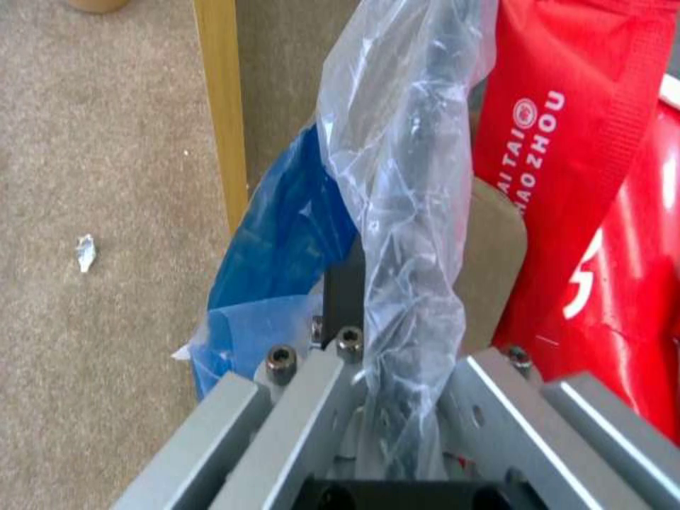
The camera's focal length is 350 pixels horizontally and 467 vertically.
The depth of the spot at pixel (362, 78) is 4.2in.
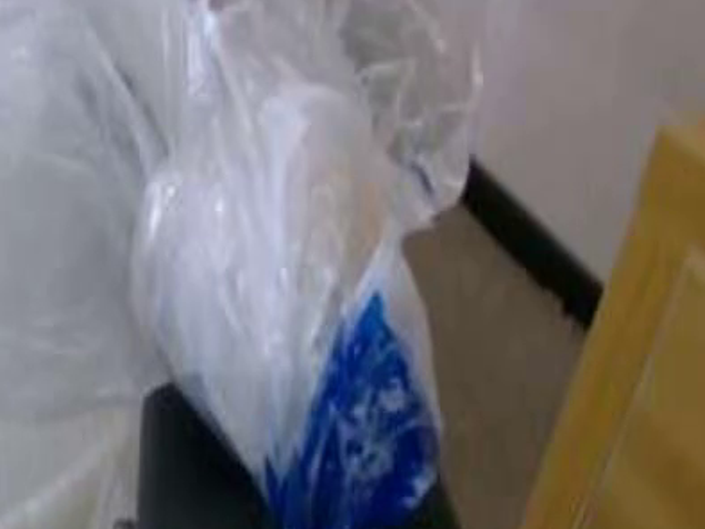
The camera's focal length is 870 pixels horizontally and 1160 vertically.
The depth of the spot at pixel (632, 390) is 9.0in.
